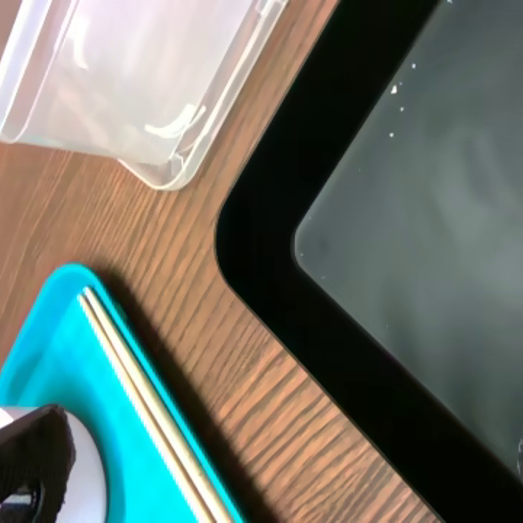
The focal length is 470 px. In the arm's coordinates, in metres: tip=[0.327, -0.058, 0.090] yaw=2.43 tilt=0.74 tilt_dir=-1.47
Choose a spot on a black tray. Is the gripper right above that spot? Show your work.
Black tray: at (461, 480)
Going straight down, the gripper lands at: (441, 364)
Gap right in the image ~ 0.012 m
Gap up in the image ~ -0.034 m
Image right, in the arm's axes = (cos(yaw), sin(yaw)) = (cos(2.43), sin(2.43)) = (-0.757, 0.653)
Image up, in the arm's axes = (-sin(yaw), cos(yaw)) = (-0.653, -0.757)
Move = gap right * image right + gap up * image up = 0.012 * (-0.757, 0.653) + (-0.034) * (-0.653, -0.757) = (0.013, 0.034) m
Target = tip + move = (0.327, -0.058) + (0.013, 0.034) = (0.340, -0.024) m
Distance to move = sqrt(0.013**2 + 0.034**2) = 0.036 m
Lined up (within 0.02 m)? 0.036 >= 0.02, so no
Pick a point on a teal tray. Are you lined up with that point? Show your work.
Teal tray: at (57, 371)
Going straight down, the gripper lands at: (441, 364)
Gap right in the image ~ -0.268 m
Gap up in the image ~ -0.032 m
Image right, in the arm's axes = (cos(yaw), sin(yaw)) = (cos(2.43), sin(2.43)) = (-0.757, 0.653)
Image up, in the arm's axes = (-sin(yaw), cos(yaw)) = (-0.653, -0.757)
Move = gap right * image right + gap up * image up = -0.268 * (-0.757, 0.653) + (-0.032) * (-0.653, -0.757) = (0.224, -0.151) m
Target = tip + move = (0.327, -0.058) + (0.224, -0.151) = (0.551, -0.209) m
Distance to move = sqrt(0.224**2 + (-0.151)**2) = 0.270 m
Lined up (within 0.02 m)? 0.270 >= 0.02, so no
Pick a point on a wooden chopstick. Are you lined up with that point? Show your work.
Wooden chopstick: at (160, 440)
Going straight down, the gripper lands at: (441, 364)
Gap right in the image ~ -0.147 m
Gap up in the image ~ -0.054 m
Image right, in the arm's axes = (cos(yaw), sin(yaw)) = (cos(2.43), sin(2.43)) = (-0.757, 0.653)
Image up, in the arm's axes = (-sin(yaw), cos(yaw)) = (-0.653, -0.757)
Move = gap right * image right + gap up * image up = -0.147 * (-0.757, 0.653) + (-0.054) * (-0.653, -0.757) = (0.147, -0.055) m
Target = tip + move = (0.327, -0.058) + (0.147, -0.055) = (0.474, -0.113) m
Distance to move = sqrt(0.147**2 + (-0.055)**2) = 0.157 m
Lined up (within 0.02 m)? 0.157 >= 0.02, so no
